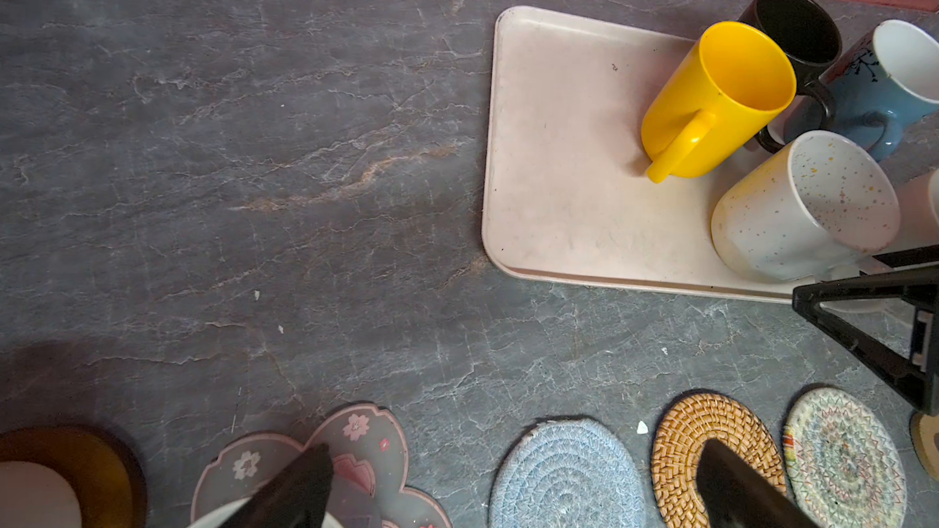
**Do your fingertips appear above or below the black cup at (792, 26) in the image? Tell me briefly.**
In the image, the fingertips are below the black cup at (792, 26).

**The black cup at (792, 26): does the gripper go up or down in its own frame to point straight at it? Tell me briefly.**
Go up.

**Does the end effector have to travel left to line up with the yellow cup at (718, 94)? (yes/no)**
no

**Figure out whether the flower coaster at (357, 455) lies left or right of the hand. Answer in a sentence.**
To bring the tool in line with the flower coaster at (357, 455), nudge it left.

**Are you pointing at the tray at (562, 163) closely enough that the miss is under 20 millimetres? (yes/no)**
no

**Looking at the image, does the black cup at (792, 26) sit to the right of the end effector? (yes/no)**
yes

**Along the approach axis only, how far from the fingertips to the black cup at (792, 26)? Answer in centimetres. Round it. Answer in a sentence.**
The forward distance from the fingertips along the tool axis to the black cup at (792, 26) is 32 centimetres.

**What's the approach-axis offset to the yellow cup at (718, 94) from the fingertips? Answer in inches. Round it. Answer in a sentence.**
To be level with the yellow cup at (718, 94), the gripper must still advance 9 inches.

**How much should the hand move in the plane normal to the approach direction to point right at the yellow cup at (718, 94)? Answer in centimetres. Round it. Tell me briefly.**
It's 15 centimetres to the right and 6 centimetres up.

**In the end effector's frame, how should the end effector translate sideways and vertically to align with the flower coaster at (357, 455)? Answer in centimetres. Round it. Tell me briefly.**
You'd move 10 centimetres to the left and 13 centimetres down.

